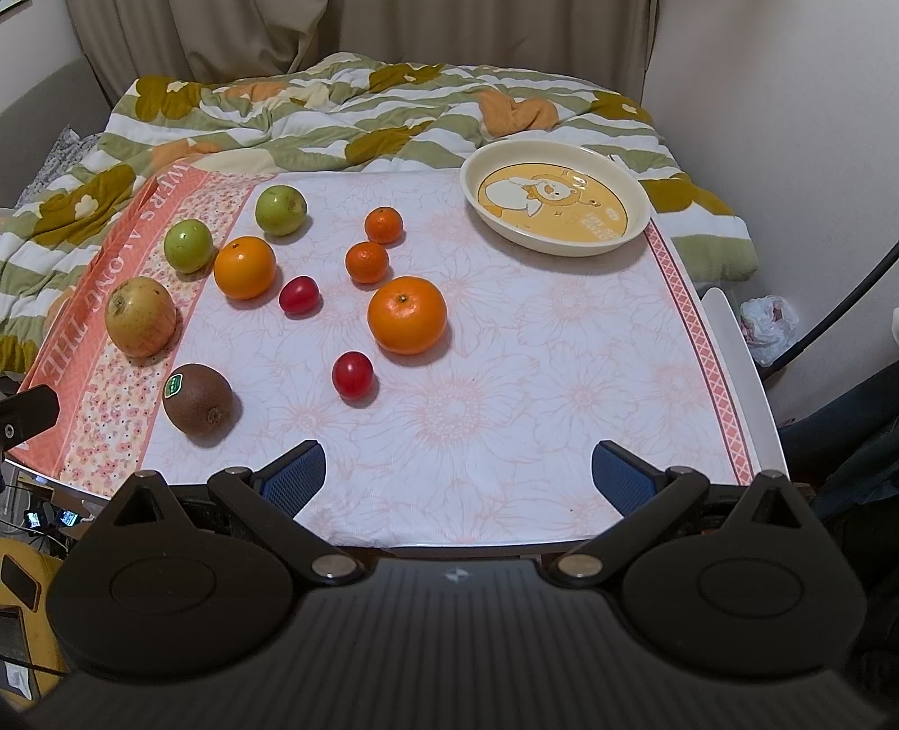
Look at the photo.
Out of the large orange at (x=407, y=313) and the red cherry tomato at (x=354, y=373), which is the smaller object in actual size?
The red cherry tomato
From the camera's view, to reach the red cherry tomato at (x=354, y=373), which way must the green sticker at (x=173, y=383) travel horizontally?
Right
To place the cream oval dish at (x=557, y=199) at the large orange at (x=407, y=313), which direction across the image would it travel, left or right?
Left
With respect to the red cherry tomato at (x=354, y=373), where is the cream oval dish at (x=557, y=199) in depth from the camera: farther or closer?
Farther
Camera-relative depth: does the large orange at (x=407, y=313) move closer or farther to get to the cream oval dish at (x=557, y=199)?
Farther
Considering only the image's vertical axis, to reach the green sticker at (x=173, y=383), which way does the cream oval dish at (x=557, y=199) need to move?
Down
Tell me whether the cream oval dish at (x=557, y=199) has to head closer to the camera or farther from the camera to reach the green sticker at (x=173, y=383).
Closer
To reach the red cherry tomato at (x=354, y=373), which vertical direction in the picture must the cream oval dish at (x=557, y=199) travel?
Down
